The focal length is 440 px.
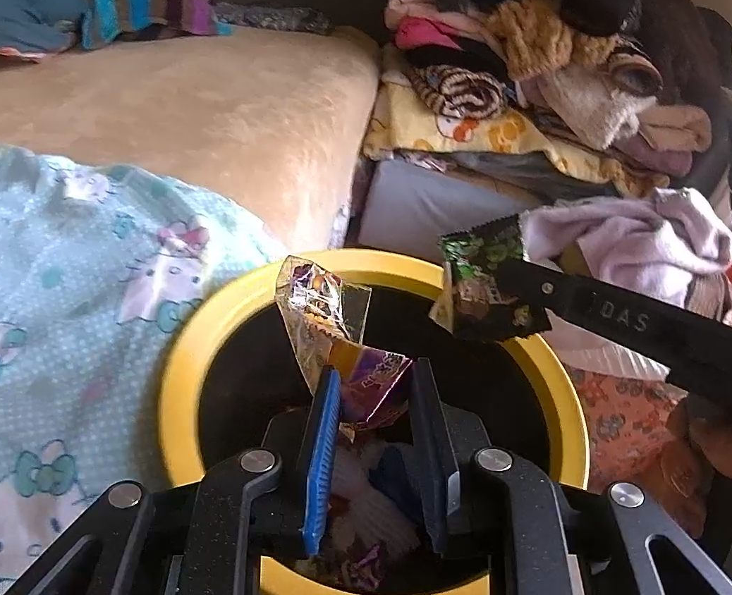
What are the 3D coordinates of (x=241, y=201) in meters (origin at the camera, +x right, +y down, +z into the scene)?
(-0.131, -0.099, 0.435)

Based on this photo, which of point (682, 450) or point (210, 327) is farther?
point (210, 327)

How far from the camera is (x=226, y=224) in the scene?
398mm

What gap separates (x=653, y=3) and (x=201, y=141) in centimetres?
102.8

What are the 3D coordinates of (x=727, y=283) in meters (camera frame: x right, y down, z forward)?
(0.661, -0.017, 0.590)

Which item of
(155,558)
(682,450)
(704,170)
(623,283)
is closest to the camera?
(155,558)

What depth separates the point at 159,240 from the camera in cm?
30.9

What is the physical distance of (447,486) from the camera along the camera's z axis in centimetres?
7.5

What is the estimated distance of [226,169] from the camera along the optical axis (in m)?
0.457

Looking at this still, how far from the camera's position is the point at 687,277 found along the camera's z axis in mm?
599

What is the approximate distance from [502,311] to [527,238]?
1.960ft

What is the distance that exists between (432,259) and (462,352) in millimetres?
750

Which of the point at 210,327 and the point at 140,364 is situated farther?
the point at 210,327

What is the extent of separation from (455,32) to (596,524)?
1.019 m

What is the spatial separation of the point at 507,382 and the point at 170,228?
0.299m

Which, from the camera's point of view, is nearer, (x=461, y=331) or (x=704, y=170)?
(x=461, y=331)

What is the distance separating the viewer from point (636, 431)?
24.39 inches

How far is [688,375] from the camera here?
0.368 feet

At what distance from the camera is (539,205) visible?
998 millimetres

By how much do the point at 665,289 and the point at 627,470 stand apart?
38.9 cm

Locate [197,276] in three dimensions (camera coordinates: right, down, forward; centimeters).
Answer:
(-12.1, -1.4, 29.6)

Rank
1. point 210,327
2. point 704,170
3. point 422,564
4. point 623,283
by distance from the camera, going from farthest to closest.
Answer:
point 704,170 > point 623,283 > point 422,564 > point 210,327

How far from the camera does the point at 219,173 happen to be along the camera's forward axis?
17.63 inches
